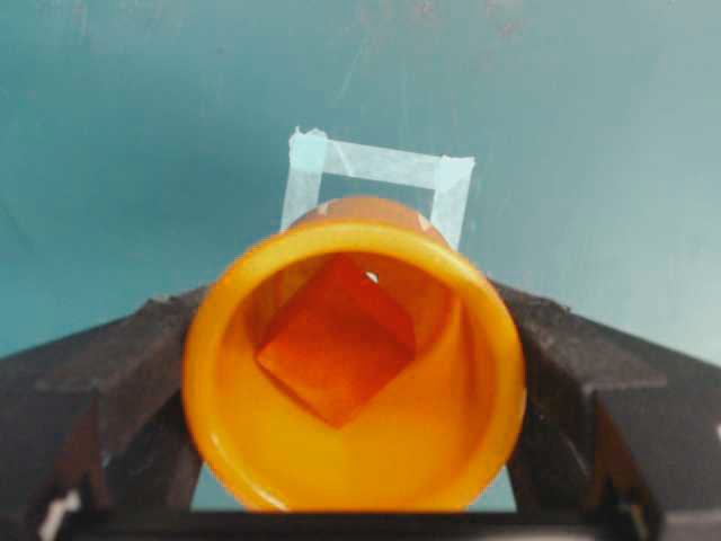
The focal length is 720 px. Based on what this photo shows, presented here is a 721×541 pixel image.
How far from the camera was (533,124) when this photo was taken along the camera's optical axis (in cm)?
23.0

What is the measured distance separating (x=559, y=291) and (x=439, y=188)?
53 millimetres

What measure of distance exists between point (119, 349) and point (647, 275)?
0.635ft

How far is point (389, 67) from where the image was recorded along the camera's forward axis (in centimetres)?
22.7

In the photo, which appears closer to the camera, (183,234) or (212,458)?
(212,458)

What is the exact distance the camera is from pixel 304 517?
2.94 inches

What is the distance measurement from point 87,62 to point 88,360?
0.16 metres

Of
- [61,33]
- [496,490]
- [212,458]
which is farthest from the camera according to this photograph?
[496,490]

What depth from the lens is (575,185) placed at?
23.4cm

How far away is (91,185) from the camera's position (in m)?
0.23

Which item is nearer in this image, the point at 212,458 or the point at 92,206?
the point at 212,458

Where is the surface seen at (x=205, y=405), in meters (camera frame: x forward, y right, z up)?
(0.114, -0.023, -0.022)

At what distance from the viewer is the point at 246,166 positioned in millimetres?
232

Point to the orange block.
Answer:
(338, 343)

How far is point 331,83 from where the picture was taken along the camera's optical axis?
227 millimetres

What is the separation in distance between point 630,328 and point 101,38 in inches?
7.75

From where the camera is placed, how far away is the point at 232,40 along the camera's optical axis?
0.23 meters

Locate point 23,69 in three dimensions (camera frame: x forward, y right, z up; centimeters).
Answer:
(22.6, -10.3, 6.2)

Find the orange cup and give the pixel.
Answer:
(451, 395)
